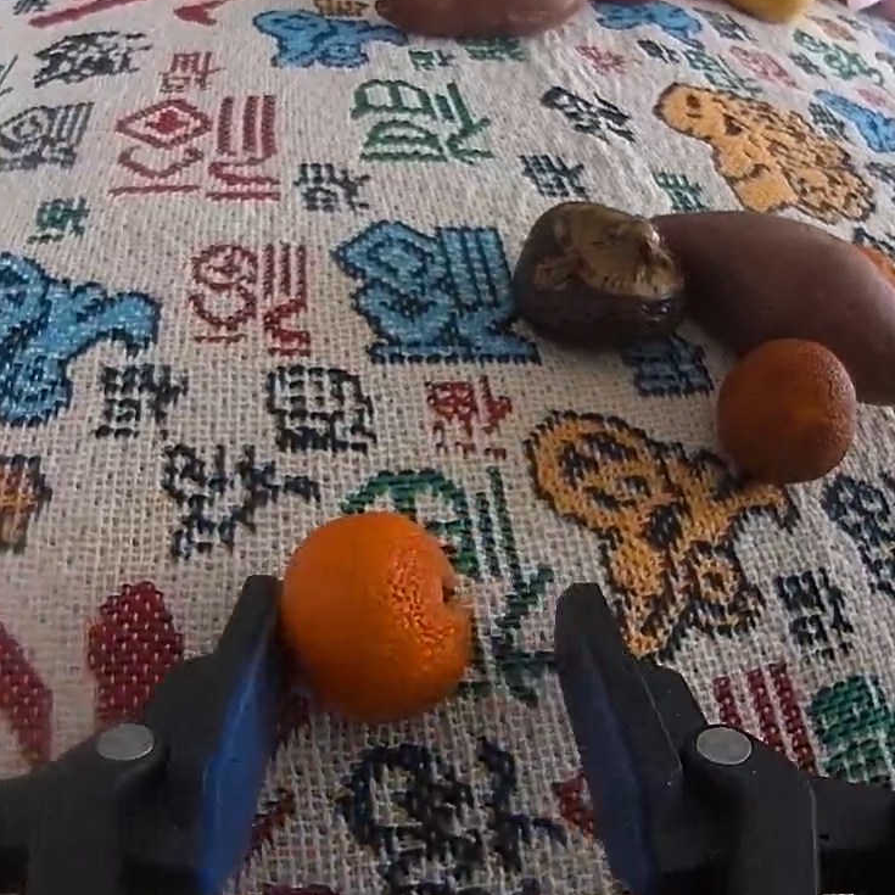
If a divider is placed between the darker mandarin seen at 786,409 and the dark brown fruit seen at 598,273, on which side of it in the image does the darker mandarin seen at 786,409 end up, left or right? right
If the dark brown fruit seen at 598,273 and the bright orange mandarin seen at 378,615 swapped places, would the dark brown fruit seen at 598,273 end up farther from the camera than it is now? no
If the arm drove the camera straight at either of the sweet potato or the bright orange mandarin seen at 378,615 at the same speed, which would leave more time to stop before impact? the sweet potato
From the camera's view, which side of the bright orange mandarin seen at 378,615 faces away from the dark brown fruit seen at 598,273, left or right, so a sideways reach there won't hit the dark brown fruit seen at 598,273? left
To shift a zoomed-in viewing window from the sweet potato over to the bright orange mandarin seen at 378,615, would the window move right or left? left
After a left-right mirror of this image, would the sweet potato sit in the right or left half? left
